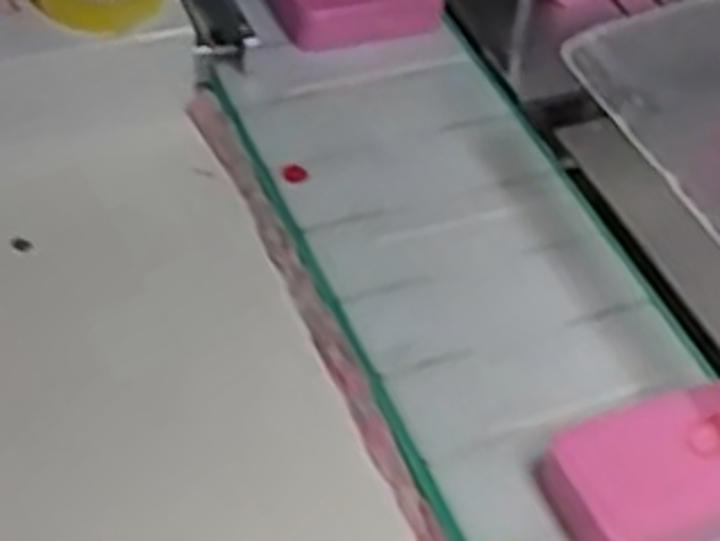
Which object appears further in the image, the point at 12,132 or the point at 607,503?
the point at 12,132

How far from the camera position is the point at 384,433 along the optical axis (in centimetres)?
47.0

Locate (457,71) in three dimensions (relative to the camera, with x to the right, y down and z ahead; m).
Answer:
(0.044, -0.089, 0.600)

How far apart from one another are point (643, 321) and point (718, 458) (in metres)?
0.077

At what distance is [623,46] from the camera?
0.497 metres

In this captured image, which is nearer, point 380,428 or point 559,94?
point 380,428

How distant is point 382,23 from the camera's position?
0.604 metres

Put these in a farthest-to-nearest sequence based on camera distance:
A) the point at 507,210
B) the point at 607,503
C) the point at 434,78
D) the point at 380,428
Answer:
the point at 434,78 > the point at 507,210 > the point at 380,428 > the point at 607,503

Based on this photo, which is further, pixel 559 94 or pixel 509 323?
pixel 559 94

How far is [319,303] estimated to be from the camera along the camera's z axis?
0.507 meters

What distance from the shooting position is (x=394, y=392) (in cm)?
47.7

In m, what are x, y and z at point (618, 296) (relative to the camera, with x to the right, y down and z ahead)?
(0.099, 0.010, 0.513)

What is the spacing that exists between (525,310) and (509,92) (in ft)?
0.444

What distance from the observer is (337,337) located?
0.497 m

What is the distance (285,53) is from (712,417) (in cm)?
25.6

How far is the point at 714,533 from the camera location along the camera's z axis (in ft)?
1.421

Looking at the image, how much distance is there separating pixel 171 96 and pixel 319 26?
3.18 inches

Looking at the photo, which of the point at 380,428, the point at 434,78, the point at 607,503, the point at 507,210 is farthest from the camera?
the point at 434,78

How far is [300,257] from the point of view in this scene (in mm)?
525

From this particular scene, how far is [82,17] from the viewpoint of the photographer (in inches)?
21.40

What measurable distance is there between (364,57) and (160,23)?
9.9 cm

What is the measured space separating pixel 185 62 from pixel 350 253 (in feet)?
0.366

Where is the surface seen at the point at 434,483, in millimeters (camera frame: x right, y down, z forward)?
(25, 71, 453)
